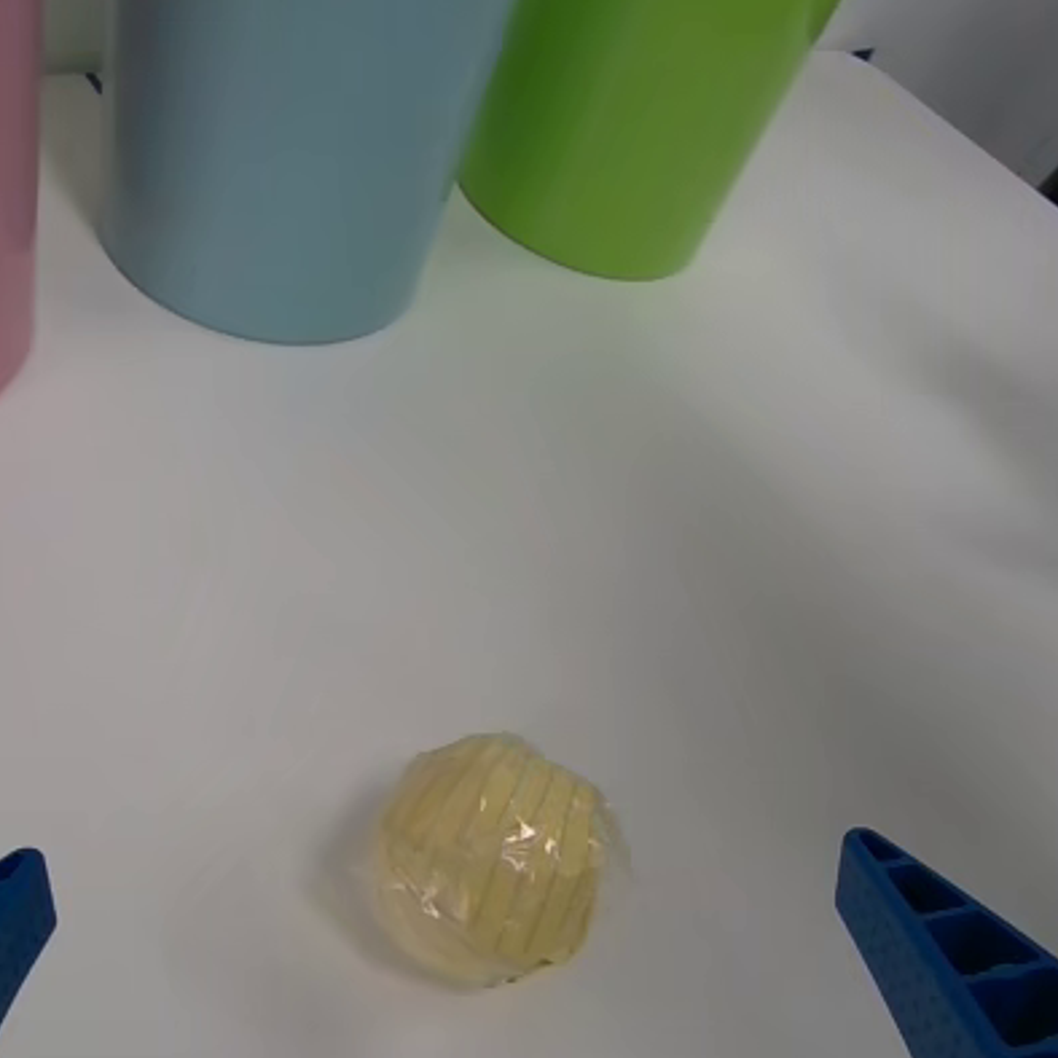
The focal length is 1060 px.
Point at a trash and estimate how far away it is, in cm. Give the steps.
Position in the image: (495, 860)
Edge pixels: (423, 967), (553, 763)
Size in the image = sqrt((553 - 423)^2 + (967 - 763)^2) = 242 px
Physical size ≈ 6.6 cm
Distance = focal length * physical size / size in the image = 1060 * 6.6 / 242 = 28.9 cm
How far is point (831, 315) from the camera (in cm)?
62.4
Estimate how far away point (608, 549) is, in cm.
44.5
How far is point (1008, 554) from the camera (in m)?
0.52
